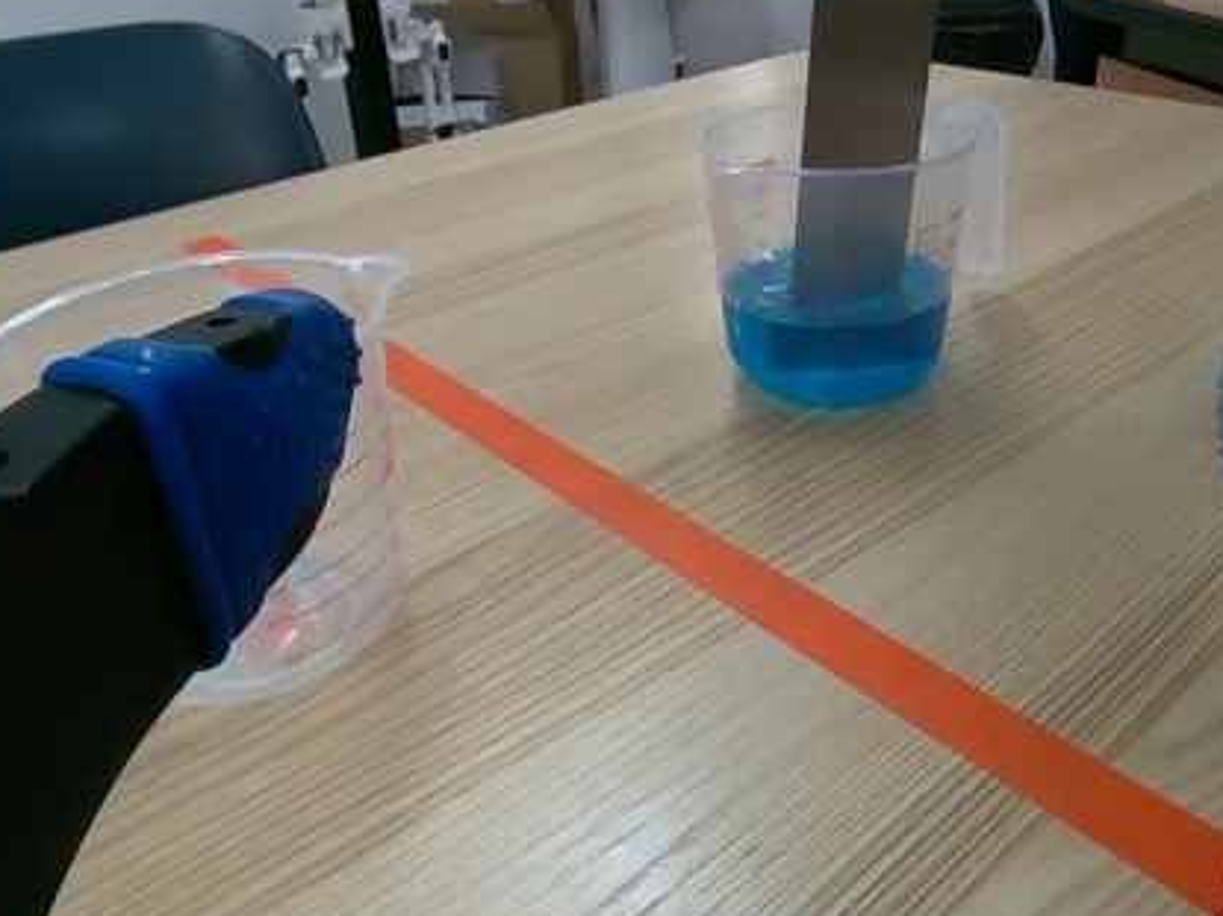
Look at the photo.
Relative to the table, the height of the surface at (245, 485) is 13.6 cm.
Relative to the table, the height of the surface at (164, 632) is 12.9 cm.
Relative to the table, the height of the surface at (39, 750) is 13.1 cm.
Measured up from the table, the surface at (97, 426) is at 14.8 cm.
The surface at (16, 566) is 14.4 cm above the table.
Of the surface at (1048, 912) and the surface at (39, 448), the surface at (1048, 912) is lower.
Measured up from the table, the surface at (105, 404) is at 14.8 cm.
